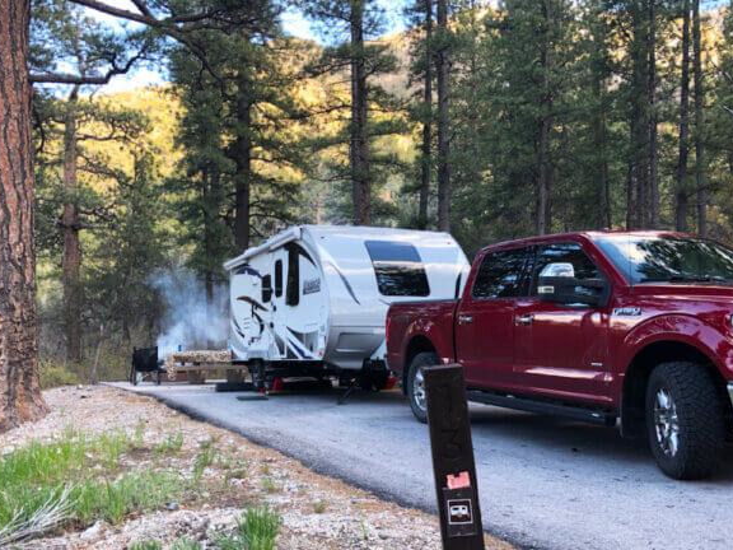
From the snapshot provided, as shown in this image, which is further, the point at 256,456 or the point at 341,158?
the point at 341,158

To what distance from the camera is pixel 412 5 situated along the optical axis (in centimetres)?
2716

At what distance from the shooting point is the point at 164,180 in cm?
3330

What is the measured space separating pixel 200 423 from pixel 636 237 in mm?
6004

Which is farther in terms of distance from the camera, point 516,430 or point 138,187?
point 138,187

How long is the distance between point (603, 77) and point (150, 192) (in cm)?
2098

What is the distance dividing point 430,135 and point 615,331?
2162 cm

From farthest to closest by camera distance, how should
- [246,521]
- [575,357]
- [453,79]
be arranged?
[453,79], [575,357], [246,521]

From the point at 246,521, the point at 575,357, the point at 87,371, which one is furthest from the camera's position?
the point at 87,371

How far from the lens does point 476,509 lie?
274cm

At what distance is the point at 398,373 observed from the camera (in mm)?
10130

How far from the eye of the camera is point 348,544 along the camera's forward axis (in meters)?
4.14

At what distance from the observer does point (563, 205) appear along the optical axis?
3922 cm

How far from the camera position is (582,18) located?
39.7 meters

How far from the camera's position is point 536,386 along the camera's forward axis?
7369 mm

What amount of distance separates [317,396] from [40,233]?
776 inches

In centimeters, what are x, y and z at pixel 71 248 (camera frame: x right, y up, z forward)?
(-1160, 103, 2859)

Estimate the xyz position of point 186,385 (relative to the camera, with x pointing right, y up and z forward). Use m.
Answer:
(-4.59, -2.81, 18.57)

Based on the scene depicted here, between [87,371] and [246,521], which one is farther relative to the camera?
[87,371]

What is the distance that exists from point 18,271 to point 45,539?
5.80m

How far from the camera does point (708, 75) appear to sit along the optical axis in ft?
107

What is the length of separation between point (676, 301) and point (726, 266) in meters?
1.32

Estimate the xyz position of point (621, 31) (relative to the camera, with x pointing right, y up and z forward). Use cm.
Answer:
(1166, 1114, 3377)
